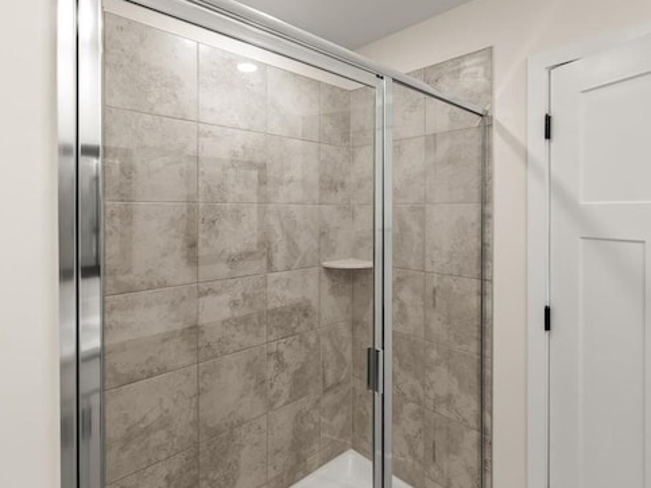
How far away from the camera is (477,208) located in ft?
5.33

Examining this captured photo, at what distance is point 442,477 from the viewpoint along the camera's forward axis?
4.87ft

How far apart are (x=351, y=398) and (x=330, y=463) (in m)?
0.18

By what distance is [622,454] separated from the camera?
1.27 meters

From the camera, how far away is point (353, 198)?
1169 mm

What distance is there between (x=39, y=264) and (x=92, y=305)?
0.10 metres

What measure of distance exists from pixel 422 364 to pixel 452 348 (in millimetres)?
184

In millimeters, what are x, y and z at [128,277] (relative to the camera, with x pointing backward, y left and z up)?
(-740, 354, -59)

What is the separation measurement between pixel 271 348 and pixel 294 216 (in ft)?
1.08

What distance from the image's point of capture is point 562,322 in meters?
1.41

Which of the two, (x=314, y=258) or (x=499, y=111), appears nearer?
(x=314, y=258)

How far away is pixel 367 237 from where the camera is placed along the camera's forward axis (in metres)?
1.22

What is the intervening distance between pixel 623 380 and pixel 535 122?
933 mm

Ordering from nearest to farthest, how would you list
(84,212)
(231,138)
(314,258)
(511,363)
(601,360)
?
(84,212) < (231,138) < (314,258) < (601,360) < (511,363)

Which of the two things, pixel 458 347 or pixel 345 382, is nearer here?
pixel 345 382

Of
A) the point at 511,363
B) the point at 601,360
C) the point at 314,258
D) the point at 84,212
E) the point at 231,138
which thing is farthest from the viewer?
the point at 511,363

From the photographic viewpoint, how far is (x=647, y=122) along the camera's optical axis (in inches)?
46.9

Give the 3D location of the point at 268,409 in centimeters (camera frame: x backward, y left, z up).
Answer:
(-97, 13, -40)

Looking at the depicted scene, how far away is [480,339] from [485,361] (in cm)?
10

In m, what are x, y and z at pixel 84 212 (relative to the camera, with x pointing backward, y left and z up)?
(-0.68, 0.40, 0.05)

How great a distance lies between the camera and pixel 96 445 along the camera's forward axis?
701 mm

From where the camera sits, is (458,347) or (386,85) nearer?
(386,85)

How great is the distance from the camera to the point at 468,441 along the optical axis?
62.3 inches
